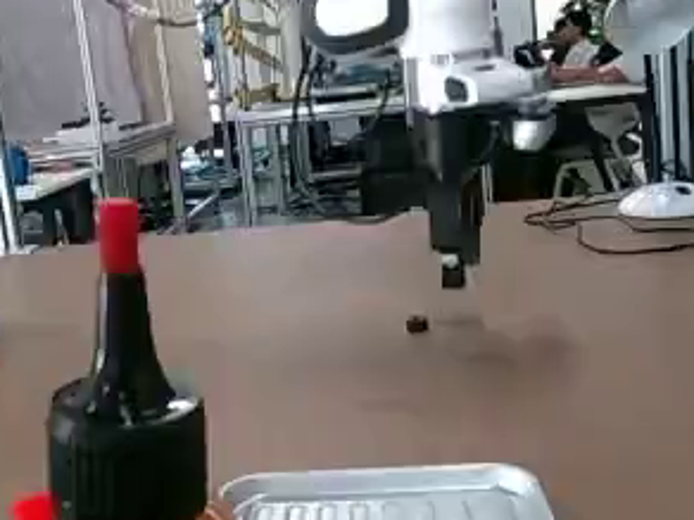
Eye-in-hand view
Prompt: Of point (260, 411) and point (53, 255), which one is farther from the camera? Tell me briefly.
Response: From the camera's viewpoint, the farther of point (53, 255) and point (260, 411) is point (53, 255).

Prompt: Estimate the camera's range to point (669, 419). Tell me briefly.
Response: Point (669, 419) sits 69 centimetres from the camera.

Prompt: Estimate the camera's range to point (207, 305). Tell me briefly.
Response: Relative to the camera, point (207, 305) sits at a depth of 112 centimetres.

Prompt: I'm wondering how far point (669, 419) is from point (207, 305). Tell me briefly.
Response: The distance from point (207, 305) to point (669, 419) is 58 centimetres.

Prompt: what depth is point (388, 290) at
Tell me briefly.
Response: Point (388, 290) is at a depth of 112 centimetres.

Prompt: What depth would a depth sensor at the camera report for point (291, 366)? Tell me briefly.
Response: From the lens, point (291, 366) is about 87 centimetres away.

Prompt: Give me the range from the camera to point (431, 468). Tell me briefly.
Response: Along the camera's viewing axis, point (431, 468) is 61 centimetres out.

